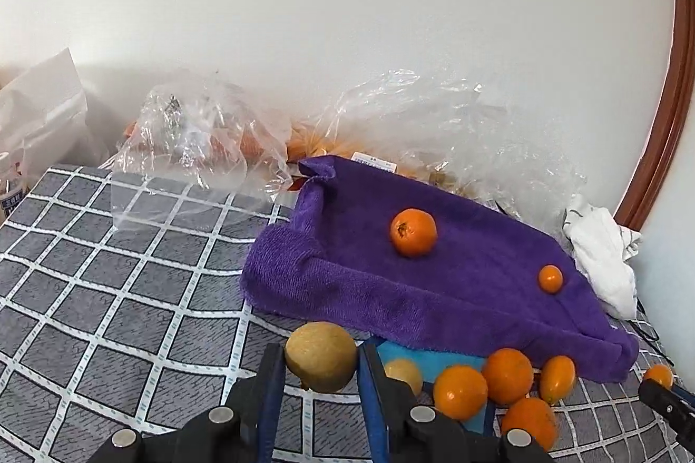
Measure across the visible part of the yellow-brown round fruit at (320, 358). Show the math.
Real size ≈ 2.6 cm
Opposite edges: (320, 322), (320, 392)
Size in pixels = 392 - 322 = 70 px
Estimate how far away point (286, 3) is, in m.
0.339
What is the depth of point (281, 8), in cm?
34.3
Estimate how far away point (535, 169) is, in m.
0.398
